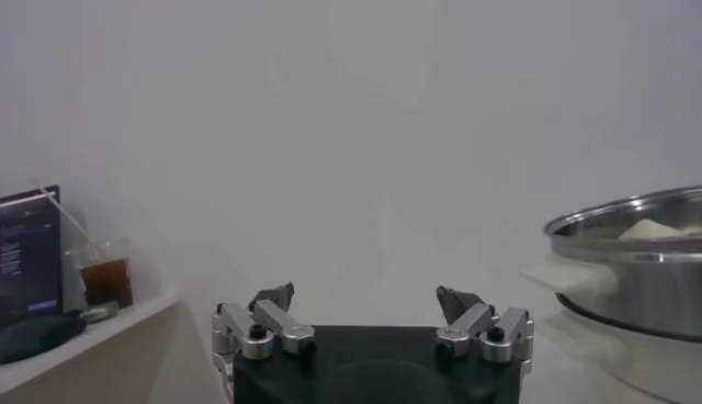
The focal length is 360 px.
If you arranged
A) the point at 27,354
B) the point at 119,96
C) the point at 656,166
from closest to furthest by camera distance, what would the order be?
the point at 27,354
the point at 656,166
the point at 119,96

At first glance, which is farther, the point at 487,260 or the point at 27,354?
the point at 487,260

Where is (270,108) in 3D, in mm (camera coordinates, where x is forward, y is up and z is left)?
(666, 176, 152)

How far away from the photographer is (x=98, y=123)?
68.9 cm

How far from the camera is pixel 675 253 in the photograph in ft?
0.844

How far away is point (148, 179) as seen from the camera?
690mm

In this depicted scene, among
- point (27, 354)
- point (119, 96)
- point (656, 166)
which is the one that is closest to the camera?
point (27, 354)

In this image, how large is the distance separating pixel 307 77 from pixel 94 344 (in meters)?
0.530

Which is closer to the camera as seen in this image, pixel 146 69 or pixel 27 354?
pixel 27 354

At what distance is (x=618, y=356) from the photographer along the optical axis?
0.302 meters

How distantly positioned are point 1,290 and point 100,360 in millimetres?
215

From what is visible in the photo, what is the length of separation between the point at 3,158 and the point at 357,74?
711 mm

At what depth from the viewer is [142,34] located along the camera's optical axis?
2.204 feet

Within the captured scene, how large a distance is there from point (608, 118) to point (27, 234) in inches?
41.95

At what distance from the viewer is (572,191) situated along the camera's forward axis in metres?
0.636

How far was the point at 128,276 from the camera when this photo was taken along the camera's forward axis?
66.4 centimetres

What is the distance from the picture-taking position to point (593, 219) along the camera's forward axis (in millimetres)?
453

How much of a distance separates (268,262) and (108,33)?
0.529 meters

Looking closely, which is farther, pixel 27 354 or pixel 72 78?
pixel 72 78

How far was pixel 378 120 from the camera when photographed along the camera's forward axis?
65.5 cm

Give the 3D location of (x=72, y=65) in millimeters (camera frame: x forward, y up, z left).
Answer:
(684, 264, 536)

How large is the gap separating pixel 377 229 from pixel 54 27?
0.724m

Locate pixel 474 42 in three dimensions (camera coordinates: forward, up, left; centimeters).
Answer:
(63.5, 28.5, -21.6)
